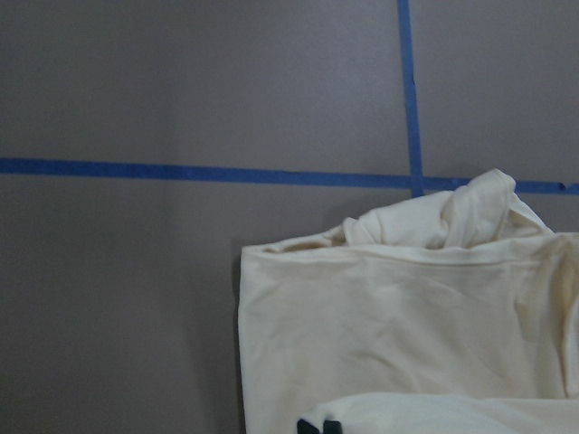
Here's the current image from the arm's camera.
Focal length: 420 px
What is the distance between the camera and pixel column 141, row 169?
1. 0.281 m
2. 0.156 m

1.

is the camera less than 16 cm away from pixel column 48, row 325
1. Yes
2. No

2.

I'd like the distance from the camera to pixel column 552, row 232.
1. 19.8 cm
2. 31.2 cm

2.

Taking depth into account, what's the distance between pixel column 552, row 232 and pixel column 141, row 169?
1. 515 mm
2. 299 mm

2.

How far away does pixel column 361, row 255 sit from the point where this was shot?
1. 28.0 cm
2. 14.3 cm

1.

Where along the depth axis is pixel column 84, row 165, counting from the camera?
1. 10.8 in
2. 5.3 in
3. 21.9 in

1.

